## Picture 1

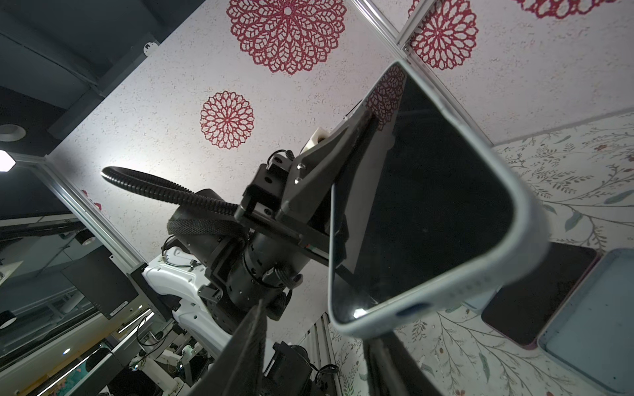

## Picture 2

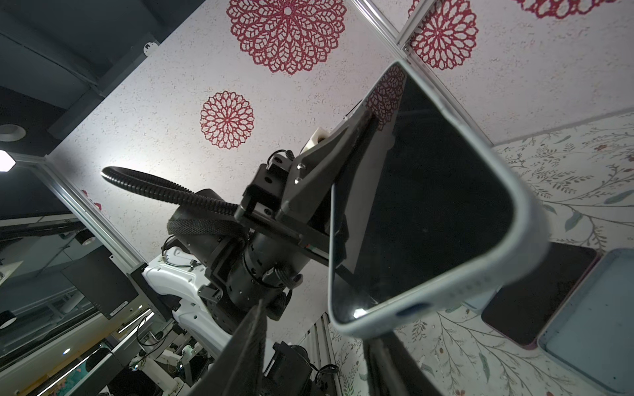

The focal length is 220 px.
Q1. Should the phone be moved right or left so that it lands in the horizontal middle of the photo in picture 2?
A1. left

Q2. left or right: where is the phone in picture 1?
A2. right

